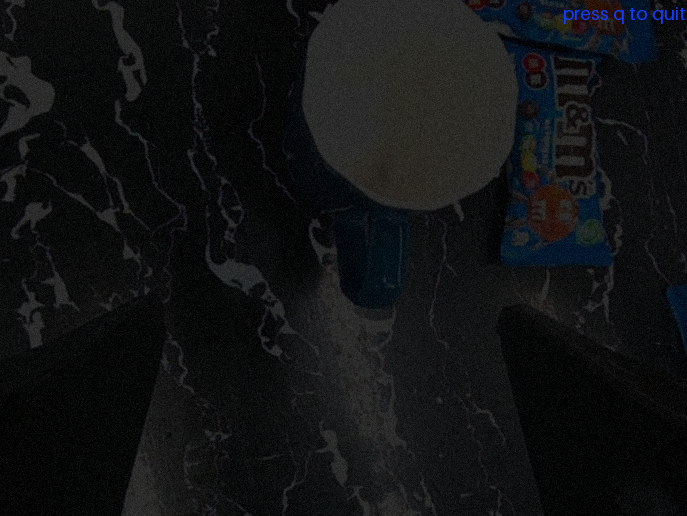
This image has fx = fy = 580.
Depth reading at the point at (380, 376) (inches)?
roughly 12.3 inches
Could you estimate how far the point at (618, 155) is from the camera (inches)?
roughly 13.9 inches
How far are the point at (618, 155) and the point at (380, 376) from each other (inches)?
roughly 7.9 inches
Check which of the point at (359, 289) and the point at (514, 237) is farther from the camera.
the point at (514, 237)
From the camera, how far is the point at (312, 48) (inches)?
roughly 7.8 inches
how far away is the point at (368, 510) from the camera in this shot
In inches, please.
roughly 12.2 inches
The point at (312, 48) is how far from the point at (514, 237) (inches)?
roughly 6.8 inches
